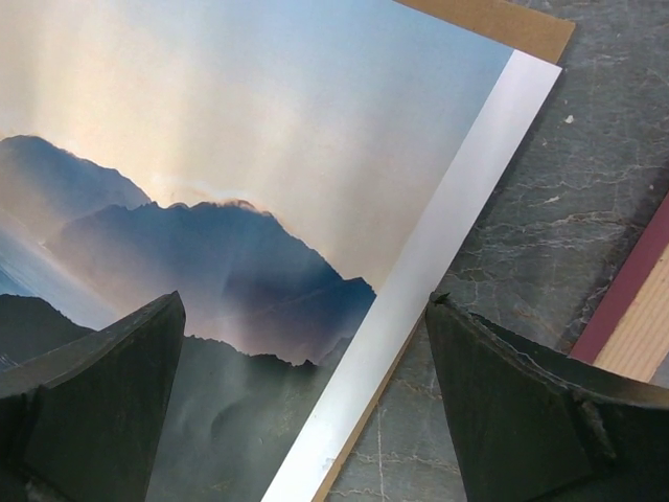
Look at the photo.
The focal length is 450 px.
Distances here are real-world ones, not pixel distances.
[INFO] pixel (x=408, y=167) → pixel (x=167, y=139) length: 3.9 inches
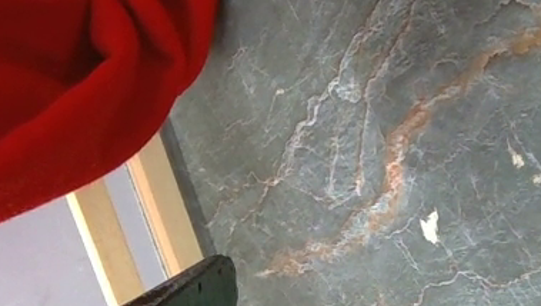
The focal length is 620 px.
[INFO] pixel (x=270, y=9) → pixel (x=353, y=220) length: 2.8 inches
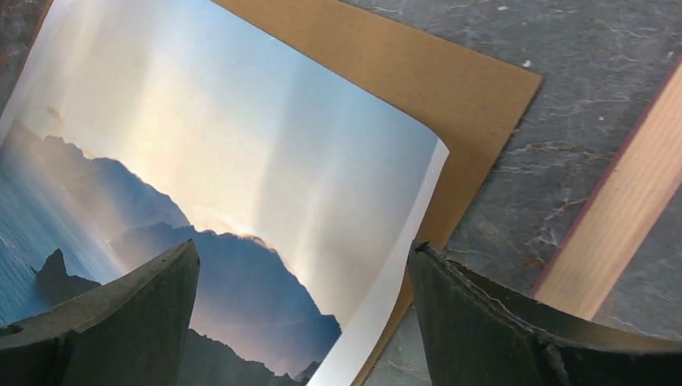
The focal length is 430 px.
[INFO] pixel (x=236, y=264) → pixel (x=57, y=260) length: 5.3 inches
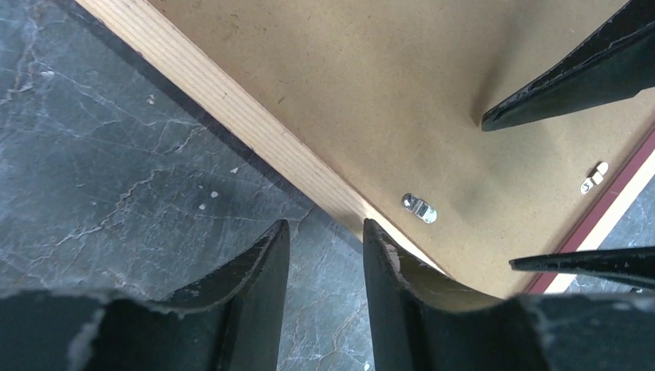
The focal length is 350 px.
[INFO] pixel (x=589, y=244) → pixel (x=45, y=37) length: 11.4 inches
